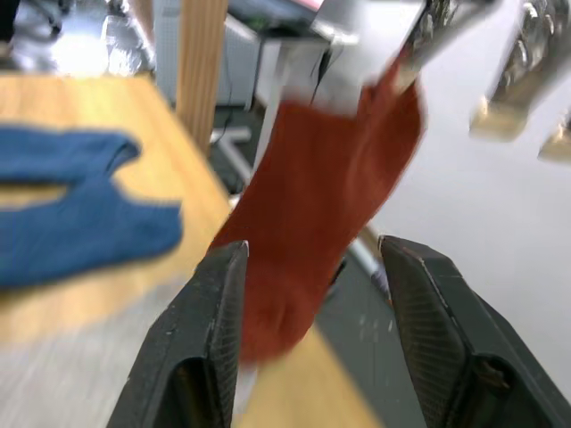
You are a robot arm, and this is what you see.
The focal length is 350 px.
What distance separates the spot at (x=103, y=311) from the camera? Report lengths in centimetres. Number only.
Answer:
23.4
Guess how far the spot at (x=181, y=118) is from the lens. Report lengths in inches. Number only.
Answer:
19.7
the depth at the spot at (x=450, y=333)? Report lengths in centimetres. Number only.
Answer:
6.2
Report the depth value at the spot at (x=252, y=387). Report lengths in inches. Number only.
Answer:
8.7
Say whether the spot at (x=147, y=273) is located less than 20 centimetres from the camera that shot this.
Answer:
no
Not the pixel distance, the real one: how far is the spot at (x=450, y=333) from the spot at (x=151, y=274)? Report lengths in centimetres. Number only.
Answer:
24.7
